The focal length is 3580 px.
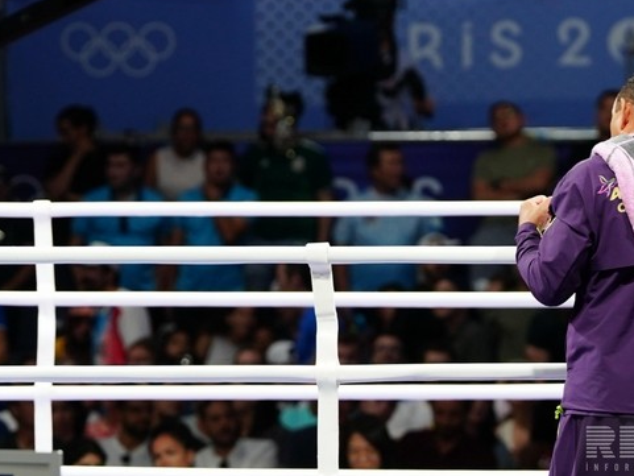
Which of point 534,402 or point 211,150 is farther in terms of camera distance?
point 211,150

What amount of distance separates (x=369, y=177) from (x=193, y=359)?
2288mm

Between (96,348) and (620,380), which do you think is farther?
(96,348)

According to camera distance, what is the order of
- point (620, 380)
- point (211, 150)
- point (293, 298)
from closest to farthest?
point (620, 380)
point (293, 298)
point (211, 150)

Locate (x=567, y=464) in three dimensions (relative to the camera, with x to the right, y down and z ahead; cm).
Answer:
(57, 52, 823)

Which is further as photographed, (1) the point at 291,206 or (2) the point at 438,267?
(2) the point at 438,267

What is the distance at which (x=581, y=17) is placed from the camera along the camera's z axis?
874 inches

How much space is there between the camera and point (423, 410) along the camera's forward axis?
17.6 m

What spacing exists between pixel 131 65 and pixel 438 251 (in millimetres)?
14425

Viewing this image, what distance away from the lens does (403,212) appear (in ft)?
33.0

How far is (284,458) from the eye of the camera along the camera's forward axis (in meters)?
17.4

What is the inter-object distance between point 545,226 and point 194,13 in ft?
46.9

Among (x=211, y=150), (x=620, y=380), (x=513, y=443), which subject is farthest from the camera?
(x=211, y=150)

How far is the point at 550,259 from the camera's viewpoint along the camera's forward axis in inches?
318

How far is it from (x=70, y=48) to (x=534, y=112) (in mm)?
3114

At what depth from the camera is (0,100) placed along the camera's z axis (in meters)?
23.4

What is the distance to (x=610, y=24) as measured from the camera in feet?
72.5

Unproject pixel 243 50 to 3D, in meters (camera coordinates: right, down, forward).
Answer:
(-0.47, -1.19, 22.83)

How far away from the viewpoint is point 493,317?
19130mm

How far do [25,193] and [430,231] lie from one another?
118 inches

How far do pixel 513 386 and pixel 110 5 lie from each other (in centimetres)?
1411

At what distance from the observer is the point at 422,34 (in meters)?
22.6

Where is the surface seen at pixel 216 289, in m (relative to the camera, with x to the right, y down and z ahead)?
(-0.57, 0.29, 20.29)
